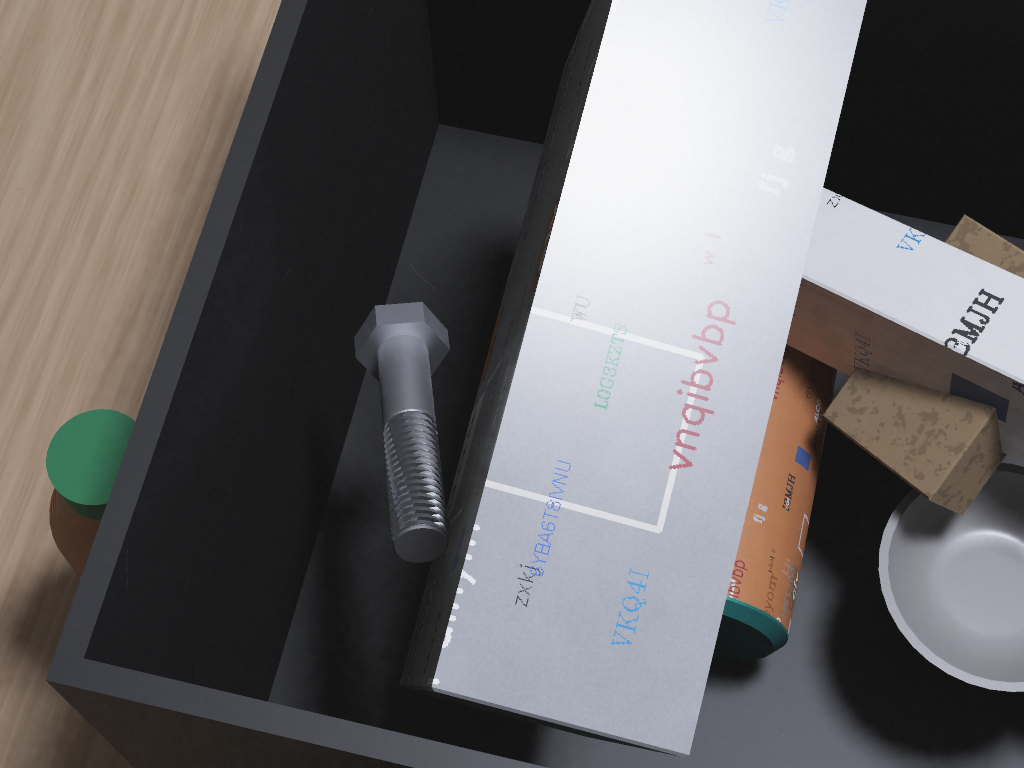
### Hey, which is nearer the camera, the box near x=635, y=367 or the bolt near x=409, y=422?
The box.

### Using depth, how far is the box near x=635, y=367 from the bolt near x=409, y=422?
11.5 centimetres.

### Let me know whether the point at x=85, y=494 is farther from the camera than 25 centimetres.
Yes.

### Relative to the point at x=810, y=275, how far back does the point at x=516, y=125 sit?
14.8 centimetres.

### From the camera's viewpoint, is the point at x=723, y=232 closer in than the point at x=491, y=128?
Yes.

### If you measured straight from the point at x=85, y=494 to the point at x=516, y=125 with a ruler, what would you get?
26.8 centimetres.

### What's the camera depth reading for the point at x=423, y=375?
53.5 centimetres.

